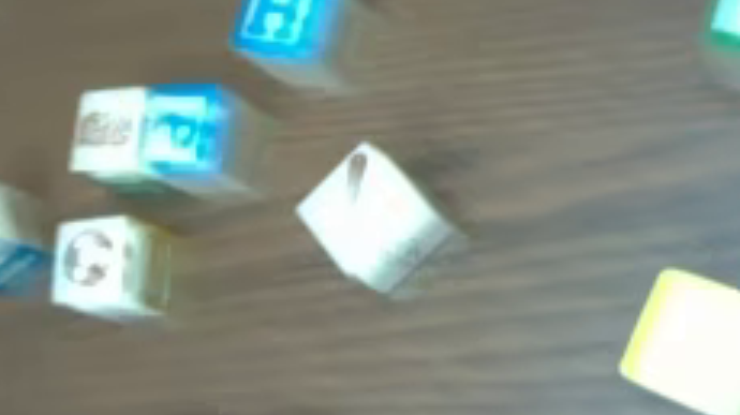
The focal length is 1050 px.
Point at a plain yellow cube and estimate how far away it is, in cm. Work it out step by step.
Position in the image: (709, 342)
Edges: (683, 403), (734, 289)
Size in pixels = √((734 - 683)² + (403 - 289)²) = 125 px
Physical size ≈ 3.0 cm
Distance = focal length · physical size / size in pixels = 1050 · 3.0 / 125 = 25.2 cm
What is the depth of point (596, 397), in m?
0.293
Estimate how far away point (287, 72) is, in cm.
34.8
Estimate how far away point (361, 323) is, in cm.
33.4
